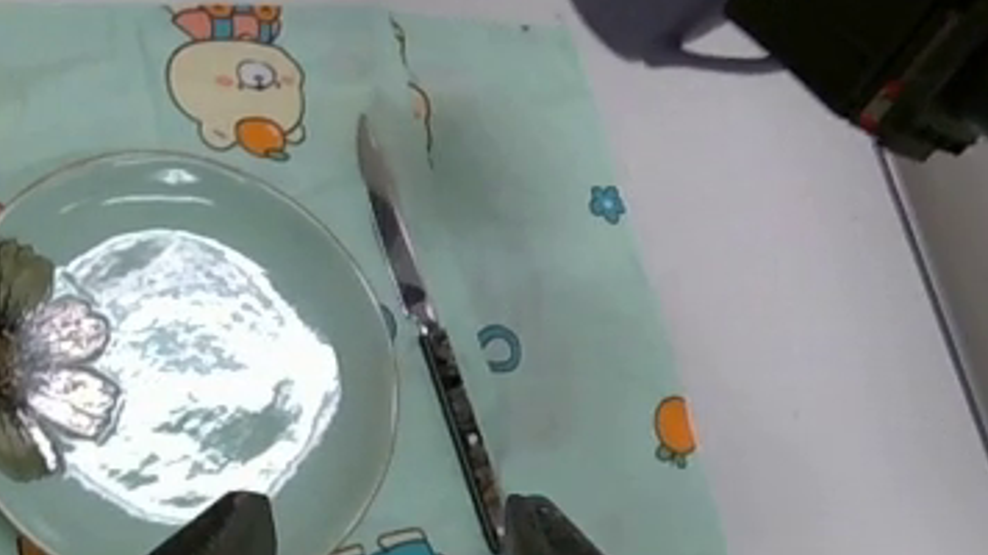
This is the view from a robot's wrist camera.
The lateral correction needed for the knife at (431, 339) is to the right.
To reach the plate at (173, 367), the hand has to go left.
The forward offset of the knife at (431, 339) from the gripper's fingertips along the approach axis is 11.2 in.
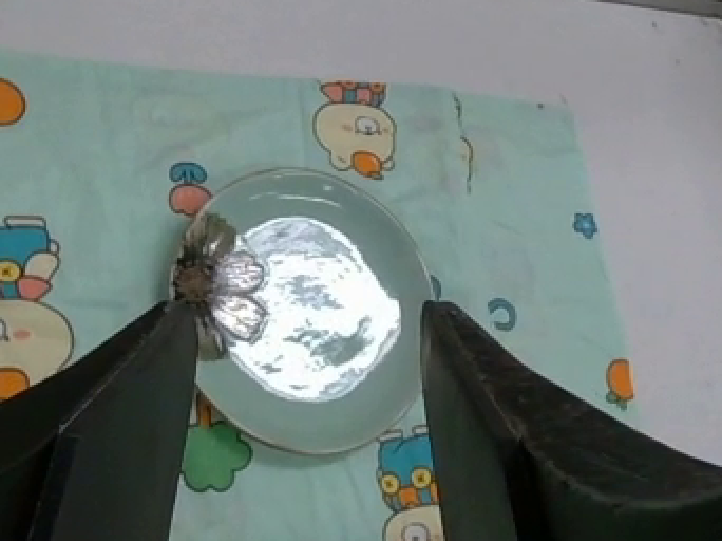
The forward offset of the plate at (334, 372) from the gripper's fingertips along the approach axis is 7.9 in.
